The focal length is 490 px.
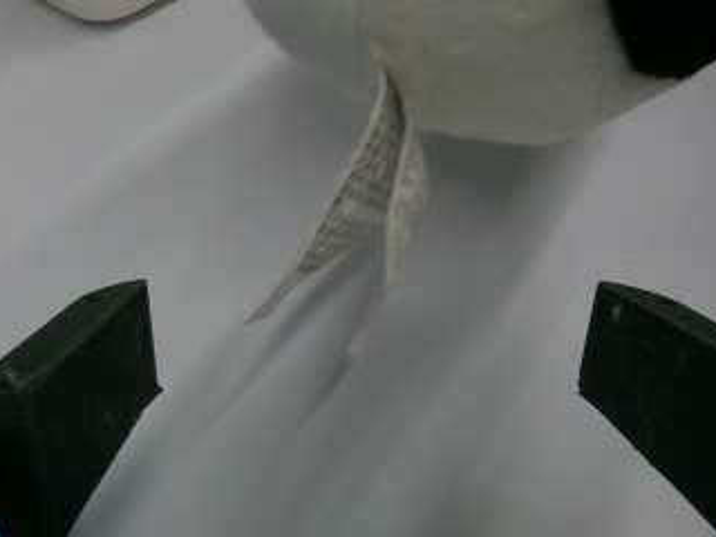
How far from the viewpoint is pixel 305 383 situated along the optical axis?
0.161 metres

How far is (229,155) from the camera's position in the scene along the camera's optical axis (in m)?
0.223

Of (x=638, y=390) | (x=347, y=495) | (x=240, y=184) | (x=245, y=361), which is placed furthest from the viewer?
(x=240, y=184)

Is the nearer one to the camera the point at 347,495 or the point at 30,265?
the point at 347,495

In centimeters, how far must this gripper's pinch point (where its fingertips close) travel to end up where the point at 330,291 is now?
6.8

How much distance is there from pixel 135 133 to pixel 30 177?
5.3 centimetres

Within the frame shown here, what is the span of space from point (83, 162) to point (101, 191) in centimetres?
2.5

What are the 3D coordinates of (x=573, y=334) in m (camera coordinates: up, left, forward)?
(-0.022, -0.072, 0.169)

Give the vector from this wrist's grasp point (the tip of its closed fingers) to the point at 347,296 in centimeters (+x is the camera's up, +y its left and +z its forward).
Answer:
(-0.3, 0.6, 6.5)

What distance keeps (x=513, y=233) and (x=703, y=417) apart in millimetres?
126

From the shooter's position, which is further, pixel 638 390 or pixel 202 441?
pixel 202 441

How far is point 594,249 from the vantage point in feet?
0.619

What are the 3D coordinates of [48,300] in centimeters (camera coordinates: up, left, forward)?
(-1.3, 12.1, 18.1)

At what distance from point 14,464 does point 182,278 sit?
130 mm

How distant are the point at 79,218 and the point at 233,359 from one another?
103 millimetres

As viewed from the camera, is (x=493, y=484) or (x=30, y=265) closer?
(x=493, y=484)

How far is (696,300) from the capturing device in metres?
0.175

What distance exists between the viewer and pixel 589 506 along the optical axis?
13.9 cm

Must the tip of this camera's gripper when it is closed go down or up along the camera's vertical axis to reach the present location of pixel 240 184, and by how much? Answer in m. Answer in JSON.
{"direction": "up", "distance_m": 0.045}

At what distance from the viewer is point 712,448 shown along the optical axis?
0.236 ft

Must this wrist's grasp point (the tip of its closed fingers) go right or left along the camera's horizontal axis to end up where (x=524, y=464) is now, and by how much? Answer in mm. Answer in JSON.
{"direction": "right", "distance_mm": 47}

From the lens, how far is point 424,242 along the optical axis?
0.629 ft

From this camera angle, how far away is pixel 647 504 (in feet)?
0.458

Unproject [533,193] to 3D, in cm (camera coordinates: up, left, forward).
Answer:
(3.1, -7.2, 20.5)

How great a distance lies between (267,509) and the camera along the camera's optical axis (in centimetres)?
13.9

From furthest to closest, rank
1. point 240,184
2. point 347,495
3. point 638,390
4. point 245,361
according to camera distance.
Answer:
1. point 240,184
2. point 245,361
3. point 347,495
4. point 638,390

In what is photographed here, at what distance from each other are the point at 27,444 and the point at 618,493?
14.8 centimetres
